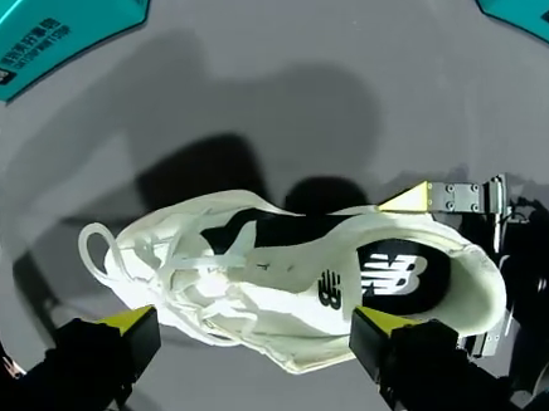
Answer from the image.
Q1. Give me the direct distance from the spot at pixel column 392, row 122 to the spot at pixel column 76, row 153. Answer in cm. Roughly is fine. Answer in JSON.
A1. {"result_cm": 34}

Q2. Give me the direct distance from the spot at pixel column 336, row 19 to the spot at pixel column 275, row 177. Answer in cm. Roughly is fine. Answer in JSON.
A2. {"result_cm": 17}

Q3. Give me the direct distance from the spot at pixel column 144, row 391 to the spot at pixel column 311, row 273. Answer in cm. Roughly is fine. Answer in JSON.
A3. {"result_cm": 33}

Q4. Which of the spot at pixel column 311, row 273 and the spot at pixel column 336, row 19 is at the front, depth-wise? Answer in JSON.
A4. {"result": "spot at pixel column 311, row 273"}

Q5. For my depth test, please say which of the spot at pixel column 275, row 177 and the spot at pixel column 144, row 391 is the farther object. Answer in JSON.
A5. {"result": "spot at pixel column 144, row 391"}

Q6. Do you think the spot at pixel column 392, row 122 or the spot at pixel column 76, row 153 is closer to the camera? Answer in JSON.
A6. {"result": "spot at pixel column 392, row 122"}

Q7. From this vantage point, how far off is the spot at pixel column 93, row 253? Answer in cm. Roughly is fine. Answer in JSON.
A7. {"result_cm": 26}

